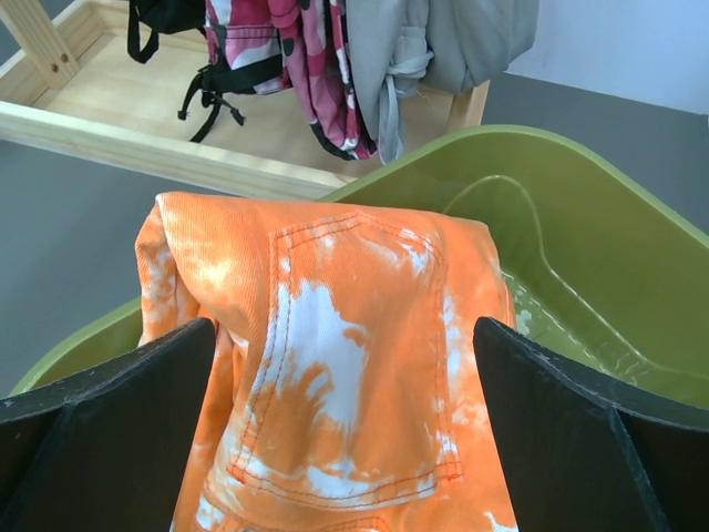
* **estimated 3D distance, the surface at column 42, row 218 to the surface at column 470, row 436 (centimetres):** 48.9
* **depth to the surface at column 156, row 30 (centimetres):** 36.7
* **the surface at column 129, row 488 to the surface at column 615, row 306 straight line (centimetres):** 33.1
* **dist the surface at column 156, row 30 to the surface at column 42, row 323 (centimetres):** 28.7
